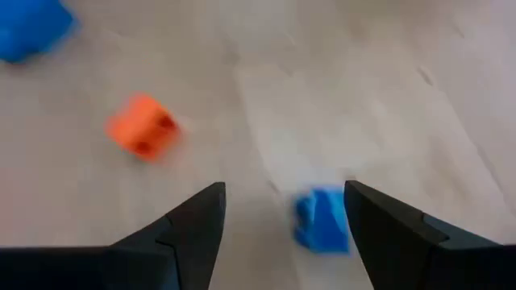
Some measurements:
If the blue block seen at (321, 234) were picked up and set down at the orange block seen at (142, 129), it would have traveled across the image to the left.
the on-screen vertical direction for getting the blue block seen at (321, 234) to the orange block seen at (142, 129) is up
